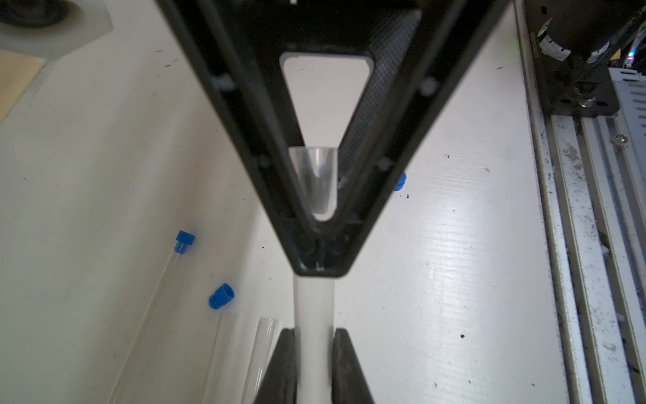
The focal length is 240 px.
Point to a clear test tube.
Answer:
(314, 304)

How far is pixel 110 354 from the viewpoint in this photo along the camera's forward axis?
21.9 cm

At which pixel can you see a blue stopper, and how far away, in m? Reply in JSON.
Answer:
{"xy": [185, 241], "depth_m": 0.246}

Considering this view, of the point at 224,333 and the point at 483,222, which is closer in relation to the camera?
the point at 224,333

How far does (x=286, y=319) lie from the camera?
0.223 metres

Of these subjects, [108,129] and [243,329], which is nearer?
[243,329]

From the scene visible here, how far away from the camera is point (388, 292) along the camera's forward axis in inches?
8.99

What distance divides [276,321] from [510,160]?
11.49 inches

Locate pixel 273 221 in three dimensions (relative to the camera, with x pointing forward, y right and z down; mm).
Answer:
(67, -14, 5)

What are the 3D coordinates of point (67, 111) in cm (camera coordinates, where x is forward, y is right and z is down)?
(33.3, -36.5, -12.1)

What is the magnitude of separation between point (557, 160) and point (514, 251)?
11.7 cm

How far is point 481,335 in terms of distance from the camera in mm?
213

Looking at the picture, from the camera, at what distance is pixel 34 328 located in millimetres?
230

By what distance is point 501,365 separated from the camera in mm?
205

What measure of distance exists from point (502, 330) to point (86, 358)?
14.98 inches

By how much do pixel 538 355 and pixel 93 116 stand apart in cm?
56.3

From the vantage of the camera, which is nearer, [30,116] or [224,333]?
[224,333]

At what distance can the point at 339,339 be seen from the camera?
8.2cm

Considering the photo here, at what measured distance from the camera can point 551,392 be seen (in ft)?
0.647
